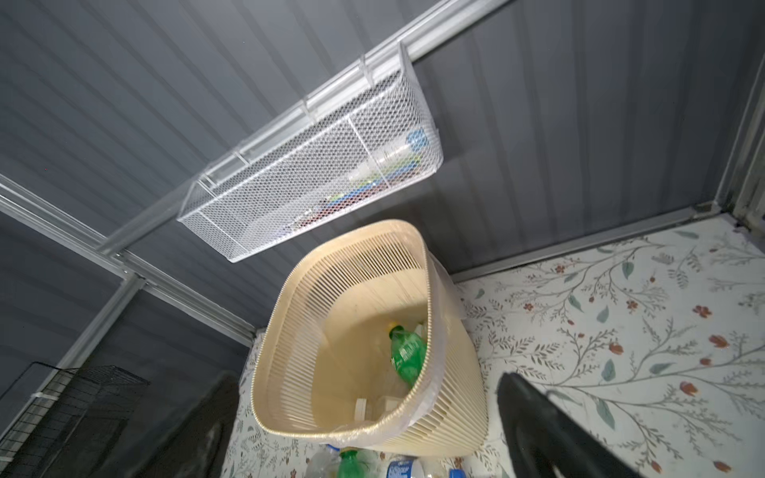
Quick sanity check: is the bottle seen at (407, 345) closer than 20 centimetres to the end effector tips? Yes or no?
No.
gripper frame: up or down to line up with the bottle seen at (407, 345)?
Down.
